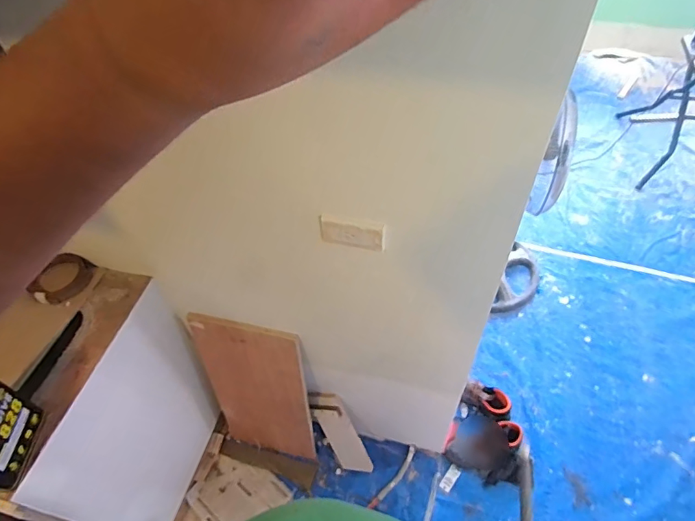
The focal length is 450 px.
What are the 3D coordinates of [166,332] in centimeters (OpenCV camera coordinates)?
(-52.5, 20.9, 131.6)

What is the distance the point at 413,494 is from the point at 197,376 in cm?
85.5

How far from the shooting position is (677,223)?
7.546 feet

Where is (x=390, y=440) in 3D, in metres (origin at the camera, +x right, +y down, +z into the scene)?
(0.160, 0.669, 1.682)

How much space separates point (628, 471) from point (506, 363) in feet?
1.768

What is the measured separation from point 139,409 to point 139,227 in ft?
1.685

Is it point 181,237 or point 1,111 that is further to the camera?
point 181,237

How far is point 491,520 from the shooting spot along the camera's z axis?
1554 mm

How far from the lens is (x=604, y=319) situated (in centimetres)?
198.6

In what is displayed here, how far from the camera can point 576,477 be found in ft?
5.213

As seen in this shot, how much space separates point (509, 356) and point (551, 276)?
0.487 meters

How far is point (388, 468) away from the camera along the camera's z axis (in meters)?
1.638

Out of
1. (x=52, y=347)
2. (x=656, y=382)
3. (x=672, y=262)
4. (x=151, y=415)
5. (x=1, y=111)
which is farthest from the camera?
(x=672, y=262)

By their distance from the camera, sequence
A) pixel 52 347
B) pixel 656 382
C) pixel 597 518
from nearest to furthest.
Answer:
pixel 52 347 → pixel 597 518 → pixel 656 382

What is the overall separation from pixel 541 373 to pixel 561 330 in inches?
9.69

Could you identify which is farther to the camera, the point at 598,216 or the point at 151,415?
the point at 598,216

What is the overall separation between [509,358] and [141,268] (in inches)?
57.33

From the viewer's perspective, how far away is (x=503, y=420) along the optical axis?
166.8 centimetres

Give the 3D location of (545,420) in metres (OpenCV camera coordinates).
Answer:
(0.751, 0.606, 1.721)

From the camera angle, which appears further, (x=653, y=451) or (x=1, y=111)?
(x=653, y=451)

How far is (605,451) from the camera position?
5.383 ft

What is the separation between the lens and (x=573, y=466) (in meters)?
1.608

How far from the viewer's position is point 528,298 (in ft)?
6.779
